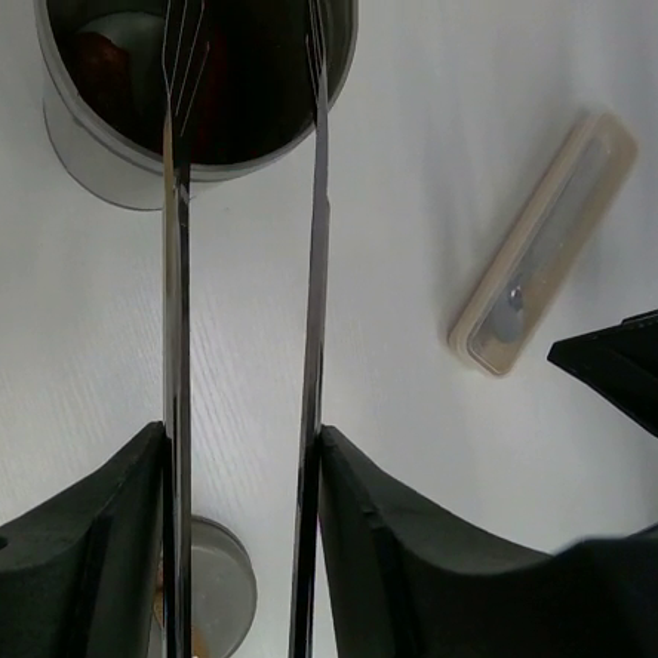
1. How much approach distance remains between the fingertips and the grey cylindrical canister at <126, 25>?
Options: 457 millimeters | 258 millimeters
258 millimeters
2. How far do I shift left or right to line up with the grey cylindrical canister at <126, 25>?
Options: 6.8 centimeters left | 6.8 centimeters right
6.8 centimeters left
